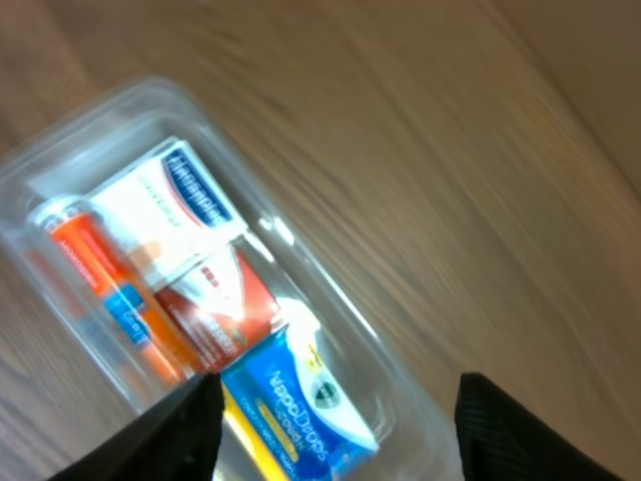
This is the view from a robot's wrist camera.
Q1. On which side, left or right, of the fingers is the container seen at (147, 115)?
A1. left

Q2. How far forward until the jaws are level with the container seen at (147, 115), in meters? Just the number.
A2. 0.215

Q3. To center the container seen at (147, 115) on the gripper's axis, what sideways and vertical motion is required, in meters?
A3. left by 0.121 and up by 0.028

